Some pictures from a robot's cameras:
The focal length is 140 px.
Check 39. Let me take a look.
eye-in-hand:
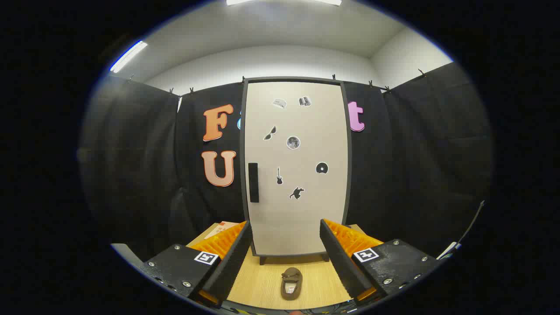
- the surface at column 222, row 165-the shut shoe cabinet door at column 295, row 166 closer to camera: shut shoe cabinet door at column 295, row 166
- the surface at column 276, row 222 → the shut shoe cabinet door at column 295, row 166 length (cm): 24.0
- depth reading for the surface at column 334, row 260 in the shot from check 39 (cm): 8.3
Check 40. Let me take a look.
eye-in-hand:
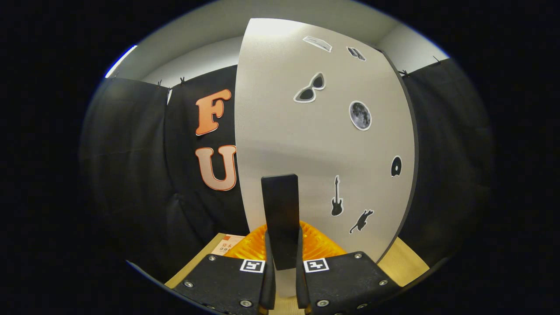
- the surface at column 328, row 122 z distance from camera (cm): 17.1
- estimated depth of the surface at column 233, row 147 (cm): 78.4
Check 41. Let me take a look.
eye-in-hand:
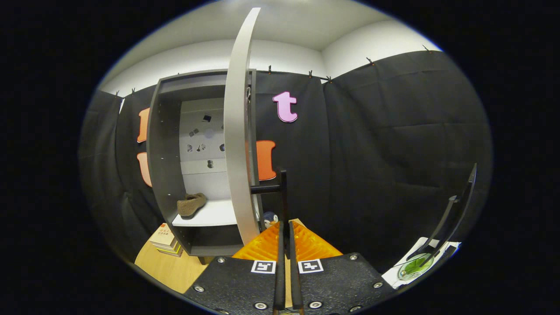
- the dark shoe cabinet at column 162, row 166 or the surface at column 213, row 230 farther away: surface at column 213, row 230
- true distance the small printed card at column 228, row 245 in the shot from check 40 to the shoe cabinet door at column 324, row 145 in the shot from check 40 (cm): 74.5
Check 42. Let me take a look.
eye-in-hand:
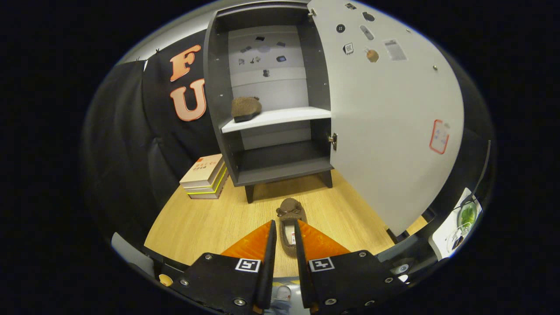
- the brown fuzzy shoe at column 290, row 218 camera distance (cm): 33.5
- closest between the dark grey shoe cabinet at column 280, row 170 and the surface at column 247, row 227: surface at column 247, row 227
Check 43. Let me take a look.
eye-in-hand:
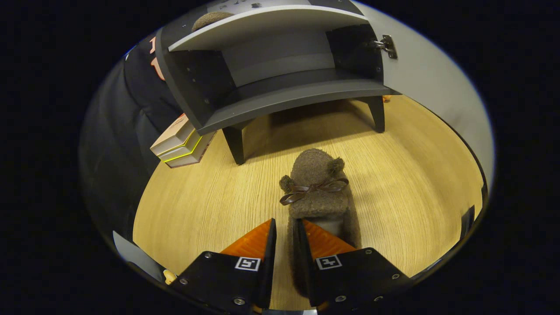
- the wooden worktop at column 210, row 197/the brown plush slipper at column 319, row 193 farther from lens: wooden worktop
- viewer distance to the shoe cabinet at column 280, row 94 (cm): 20.9
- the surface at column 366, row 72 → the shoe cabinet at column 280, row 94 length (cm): 21.6
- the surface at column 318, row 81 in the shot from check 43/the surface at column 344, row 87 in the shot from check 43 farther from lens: surface at column 318, row 81 in the shot from check 43
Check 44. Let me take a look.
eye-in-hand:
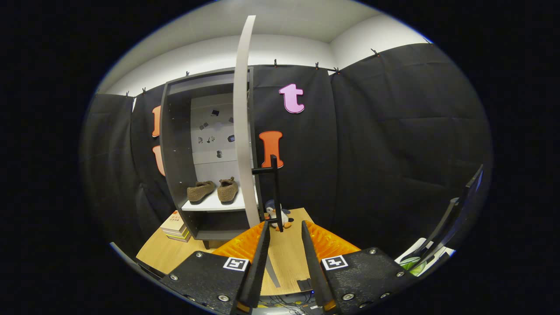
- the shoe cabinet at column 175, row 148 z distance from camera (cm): 48.9
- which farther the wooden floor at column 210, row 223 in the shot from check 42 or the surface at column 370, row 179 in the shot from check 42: wooden floor at column 210, row 223 in the shot from check 42
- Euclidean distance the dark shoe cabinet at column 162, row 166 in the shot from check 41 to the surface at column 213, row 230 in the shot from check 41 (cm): 44.1
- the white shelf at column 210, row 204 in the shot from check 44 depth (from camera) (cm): 50.6
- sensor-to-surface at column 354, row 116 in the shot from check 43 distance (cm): 33.0
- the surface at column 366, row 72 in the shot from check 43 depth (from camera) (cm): 21.5
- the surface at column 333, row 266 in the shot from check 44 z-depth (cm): 6.2
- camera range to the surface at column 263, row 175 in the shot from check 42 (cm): 45.0
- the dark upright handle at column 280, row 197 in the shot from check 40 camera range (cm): 12.3
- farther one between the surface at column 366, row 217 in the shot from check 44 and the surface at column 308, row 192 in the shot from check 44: surface at column 308, row 192 in the shot from check 44
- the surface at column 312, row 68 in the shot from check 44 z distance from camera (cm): 103.3
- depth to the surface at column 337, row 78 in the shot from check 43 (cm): 23.2
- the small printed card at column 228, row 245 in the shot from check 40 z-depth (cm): 58.9
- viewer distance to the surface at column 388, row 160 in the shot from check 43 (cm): 20.6
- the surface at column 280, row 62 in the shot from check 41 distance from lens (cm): 110.4
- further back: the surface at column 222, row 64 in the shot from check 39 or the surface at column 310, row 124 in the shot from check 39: surface at column 222, row 64 in the shot from check 39
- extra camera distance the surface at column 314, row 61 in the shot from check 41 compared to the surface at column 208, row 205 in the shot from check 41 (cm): 63.9
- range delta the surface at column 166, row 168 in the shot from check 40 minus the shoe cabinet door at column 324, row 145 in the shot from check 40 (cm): 59.4
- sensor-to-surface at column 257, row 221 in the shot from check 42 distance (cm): 41.4
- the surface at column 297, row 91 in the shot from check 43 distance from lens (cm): 20.3
